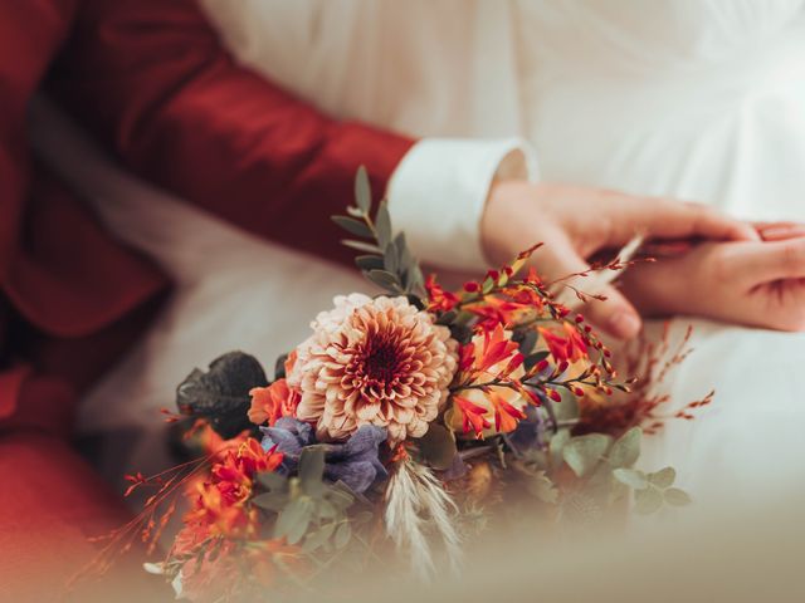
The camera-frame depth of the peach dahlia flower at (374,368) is 58.6 cm.
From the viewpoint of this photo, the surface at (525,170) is 84.7 cm away.
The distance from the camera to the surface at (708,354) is 73.9 cm.
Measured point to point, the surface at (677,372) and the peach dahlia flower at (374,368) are 24.1 cm apart.
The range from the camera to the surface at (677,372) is 73.7 cm.
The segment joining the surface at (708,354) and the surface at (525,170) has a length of 19.8 cm.
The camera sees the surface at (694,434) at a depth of 70.2 cm.
